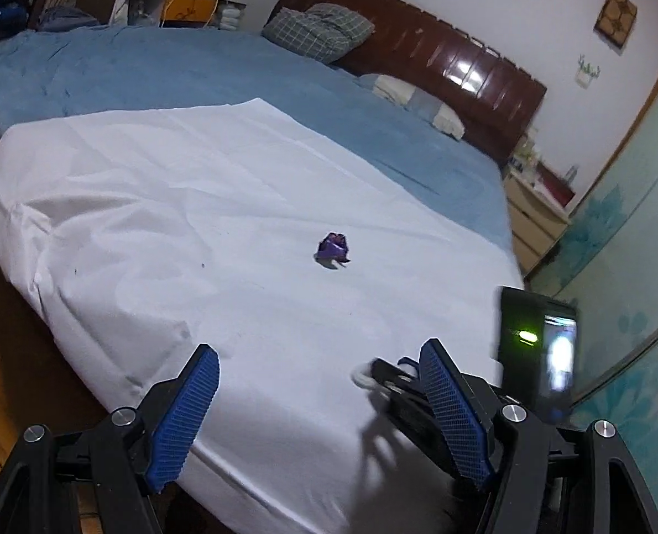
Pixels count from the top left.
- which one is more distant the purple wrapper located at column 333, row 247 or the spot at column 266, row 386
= purple wrapper located at column 333, row 247
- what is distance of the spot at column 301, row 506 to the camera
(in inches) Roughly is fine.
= 8
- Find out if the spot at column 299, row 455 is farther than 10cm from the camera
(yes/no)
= Yes.
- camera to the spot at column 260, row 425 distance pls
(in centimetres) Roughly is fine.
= 21
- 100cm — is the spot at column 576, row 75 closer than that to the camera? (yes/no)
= No.
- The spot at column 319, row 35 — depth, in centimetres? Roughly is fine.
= 154
